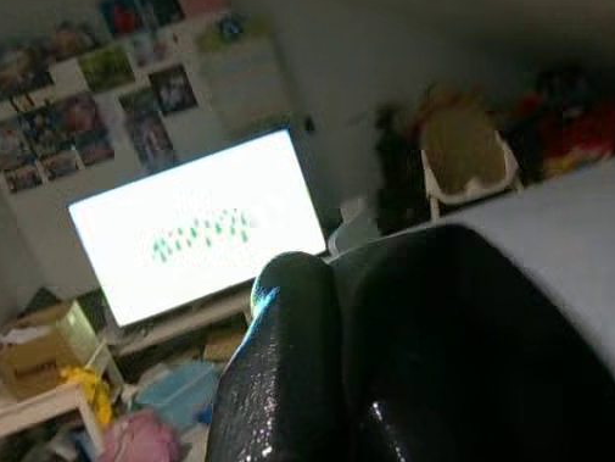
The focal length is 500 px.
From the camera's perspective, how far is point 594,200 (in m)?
0.85

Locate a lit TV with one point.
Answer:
(194, 235)

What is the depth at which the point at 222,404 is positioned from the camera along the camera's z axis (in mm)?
62

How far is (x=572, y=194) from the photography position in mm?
896

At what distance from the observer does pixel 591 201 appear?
84.9 centimetres
